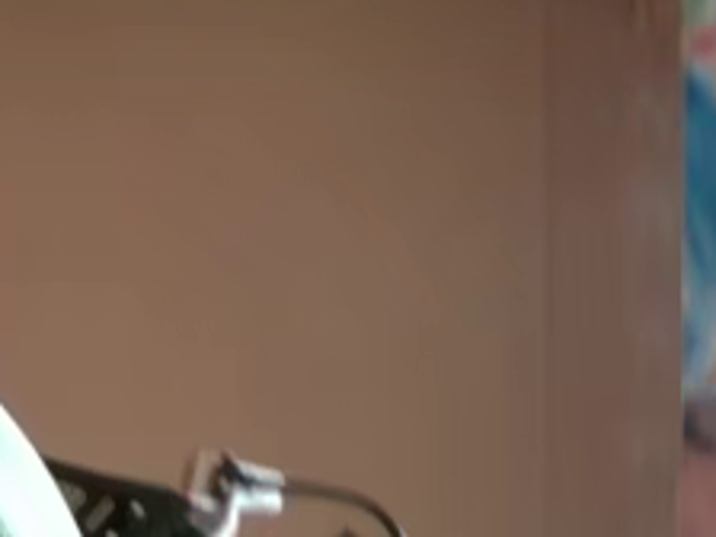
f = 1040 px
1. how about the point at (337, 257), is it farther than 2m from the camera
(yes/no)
No
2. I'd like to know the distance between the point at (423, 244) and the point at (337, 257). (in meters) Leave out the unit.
0.086
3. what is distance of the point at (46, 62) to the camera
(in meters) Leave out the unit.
0.977
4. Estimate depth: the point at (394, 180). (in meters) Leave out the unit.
1.056
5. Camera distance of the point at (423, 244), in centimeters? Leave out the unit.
106.6
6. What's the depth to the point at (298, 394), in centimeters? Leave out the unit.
104.8
